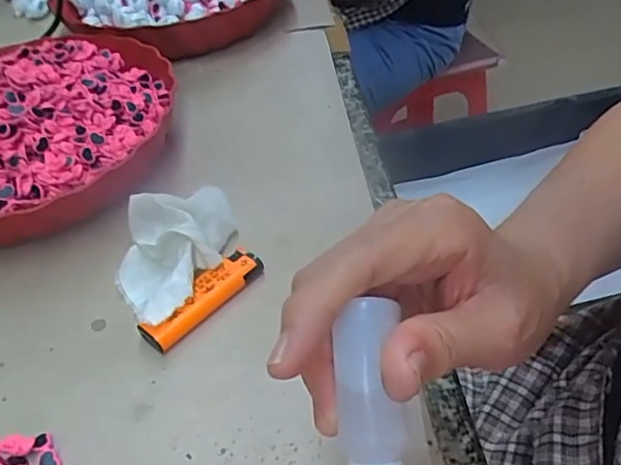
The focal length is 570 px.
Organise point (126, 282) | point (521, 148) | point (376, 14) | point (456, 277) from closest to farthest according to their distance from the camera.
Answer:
point (456, 277)
point (126, 282)
point (521, 148)
point (376, 14)

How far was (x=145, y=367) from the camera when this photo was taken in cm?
31.7

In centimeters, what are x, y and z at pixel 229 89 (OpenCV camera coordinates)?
(-7.3, -12.8, 50.7)

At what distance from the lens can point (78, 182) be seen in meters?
0.386

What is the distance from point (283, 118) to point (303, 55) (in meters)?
0.088

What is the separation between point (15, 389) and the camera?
1.037 ft

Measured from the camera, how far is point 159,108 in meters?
0.444

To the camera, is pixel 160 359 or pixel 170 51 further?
pixel 170 51

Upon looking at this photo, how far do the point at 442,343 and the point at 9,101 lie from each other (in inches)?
14.14

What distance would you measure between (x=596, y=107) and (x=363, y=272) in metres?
0.697

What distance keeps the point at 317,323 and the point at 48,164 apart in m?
0.291

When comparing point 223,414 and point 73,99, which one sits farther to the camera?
point 73,99

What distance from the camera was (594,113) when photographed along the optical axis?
0.759 meters

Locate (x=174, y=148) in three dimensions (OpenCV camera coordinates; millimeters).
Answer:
(-111, -69, 462)

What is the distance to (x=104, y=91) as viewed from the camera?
0.448 metres

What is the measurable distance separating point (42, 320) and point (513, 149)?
611mm

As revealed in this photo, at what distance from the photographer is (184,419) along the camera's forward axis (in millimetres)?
293

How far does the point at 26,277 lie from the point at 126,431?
0.148 meters

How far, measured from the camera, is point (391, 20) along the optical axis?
3.127 ft

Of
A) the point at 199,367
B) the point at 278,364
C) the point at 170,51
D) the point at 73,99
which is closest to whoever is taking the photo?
the point at 278,364

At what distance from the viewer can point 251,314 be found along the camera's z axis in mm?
335

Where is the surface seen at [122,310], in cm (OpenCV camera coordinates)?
(-11.6, 4.8, 35.0)
